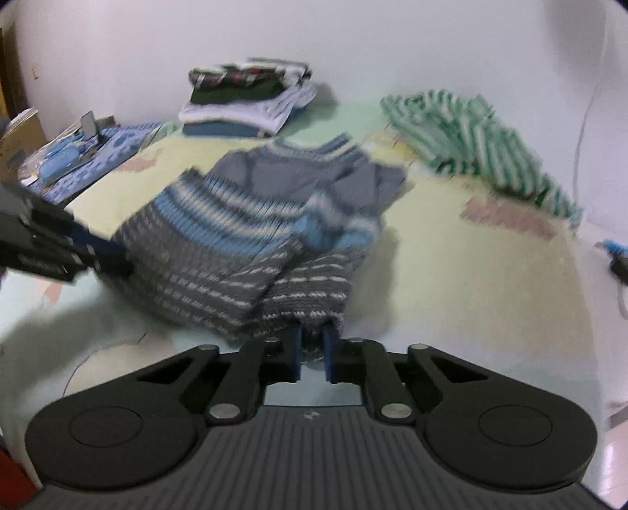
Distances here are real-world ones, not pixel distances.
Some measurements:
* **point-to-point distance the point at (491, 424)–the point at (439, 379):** 0.021 meters
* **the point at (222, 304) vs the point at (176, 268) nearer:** the point at (222, 304)
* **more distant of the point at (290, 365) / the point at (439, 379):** the point at (290, 365)
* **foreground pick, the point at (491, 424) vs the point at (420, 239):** the point at (491, 424)
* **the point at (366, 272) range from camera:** 0.244 meters
